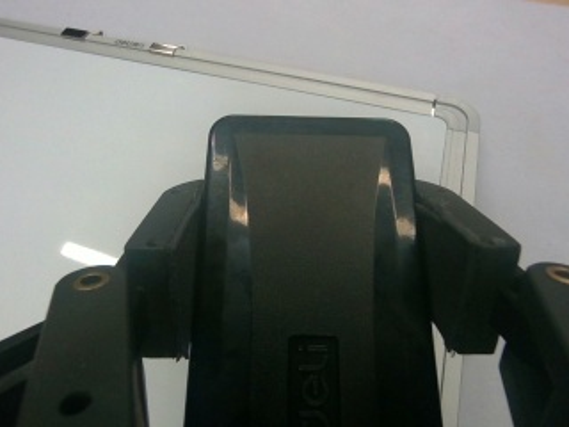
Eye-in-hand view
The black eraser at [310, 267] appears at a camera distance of 8.5 cm.
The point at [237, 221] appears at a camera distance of 8.9 cm.
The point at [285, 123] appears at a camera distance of 10.1 cm.
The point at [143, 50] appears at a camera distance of 26.2 cm.
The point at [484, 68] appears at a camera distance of 26.2 cm.
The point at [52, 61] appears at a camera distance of 26.0 cm.
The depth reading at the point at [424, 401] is 7.6 cm.
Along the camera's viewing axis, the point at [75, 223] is 19.4 cm out.
